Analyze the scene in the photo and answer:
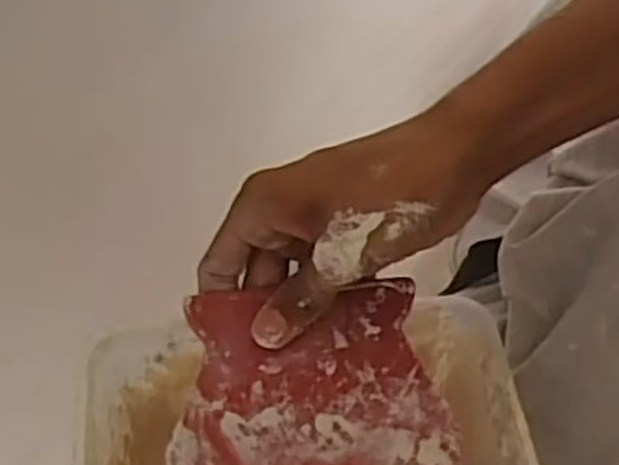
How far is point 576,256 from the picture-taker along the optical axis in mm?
416

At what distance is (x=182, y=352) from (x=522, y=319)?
171mm

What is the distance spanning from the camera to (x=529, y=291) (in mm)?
421

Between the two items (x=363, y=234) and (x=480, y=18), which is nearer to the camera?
(x=363, y=234)

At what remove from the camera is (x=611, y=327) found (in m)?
0.380

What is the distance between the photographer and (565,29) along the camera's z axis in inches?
14.20

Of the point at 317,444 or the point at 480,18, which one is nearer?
the point at 317,444

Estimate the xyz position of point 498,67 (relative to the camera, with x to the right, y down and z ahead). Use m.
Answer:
(0.080, -0.070, 0.359)

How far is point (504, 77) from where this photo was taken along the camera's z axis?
14.01 inches

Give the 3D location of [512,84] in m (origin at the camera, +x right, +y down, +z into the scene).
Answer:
(0.085, -0.062, 0.355)

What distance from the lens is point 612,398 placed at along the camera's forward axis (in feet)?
1.220

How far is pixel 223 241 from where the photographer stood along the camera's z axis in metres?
0.384

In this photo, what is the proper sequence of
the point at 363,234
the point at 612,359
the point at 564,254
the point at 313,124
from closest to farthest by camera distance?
1. the point at 363,234
2. the point at 612,359
3. the point at 564,254
4. the point at 313,124

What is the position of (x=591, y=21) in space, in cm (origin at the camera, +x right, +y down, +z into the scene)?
(12.1, -9.0, 36.2)

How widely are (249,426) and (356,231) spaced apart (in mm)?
99

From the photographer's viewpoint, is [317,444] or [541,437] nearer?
[317,444]

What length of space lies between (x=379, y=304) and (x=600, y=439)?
0.116 meters

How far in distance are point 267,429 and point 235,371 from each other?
0.029 metres

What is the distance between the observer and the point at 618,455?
0.369 metres

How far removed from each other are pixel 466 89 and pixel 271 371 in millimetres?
148

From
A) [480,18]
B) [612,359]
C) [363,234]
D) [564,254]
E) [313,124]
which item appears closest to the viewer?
[363,234]

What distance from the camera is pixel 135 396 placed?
43.9 centimetres

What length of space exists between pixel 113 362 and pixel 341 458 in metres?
0.127
